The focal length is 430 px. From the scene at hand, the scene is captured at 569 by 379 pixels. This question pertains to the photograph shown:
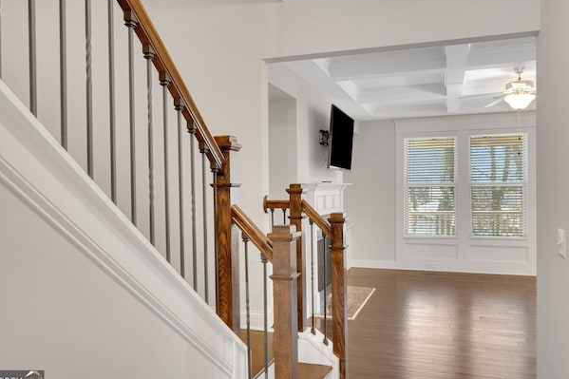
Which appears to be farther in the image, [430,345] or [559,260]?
[430,345]

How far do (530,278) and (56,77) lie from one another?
22.5 ft

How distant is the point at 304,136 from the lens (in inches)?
200

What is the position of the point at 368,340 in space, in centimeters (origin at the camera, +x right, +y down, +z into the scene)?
(78, 140, 398)

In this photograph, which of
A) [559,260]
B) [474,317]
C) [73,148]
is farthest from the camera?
[474,317]

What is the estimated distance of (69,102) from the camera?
8.36 ft

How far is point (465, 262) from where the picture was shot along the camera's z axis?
23.5ft

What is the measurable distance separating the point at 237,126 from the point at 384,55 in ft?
6.60

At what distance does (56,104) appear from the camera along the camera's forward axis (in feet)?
8.05

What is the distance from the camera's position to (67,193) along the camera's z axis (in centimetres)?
111

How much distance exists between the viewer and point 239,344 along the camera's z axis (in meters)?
1.89

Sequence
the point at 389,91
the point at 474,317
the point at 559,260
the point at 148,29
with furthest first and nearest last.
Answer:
1. the point at 389,91
2. the point at 474,317
3. the point at 559,260
4. the point at 148,29

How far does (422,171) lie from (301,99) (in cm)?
336

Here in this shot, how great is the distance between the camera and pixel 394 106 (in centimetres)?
679

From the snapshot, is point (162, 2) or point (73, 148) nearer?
point (73, 148)

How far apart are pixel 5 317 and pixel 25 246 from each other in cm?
16

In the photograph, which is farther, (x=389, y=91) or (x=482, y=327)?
(x=389, y=91)

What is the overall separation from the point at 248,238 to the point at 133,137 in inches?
28.9

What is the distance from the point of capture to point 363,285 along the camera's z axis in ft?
20.4

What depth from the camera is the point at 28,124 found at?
39.6 inches

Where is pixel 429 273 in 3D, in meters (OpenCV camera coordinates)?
(2.41, 1.39, 7.10)

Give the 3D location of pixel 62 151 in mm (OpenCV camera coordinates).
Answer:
(-559, -96, 1083)

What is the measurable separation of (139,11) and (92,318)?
980 mm
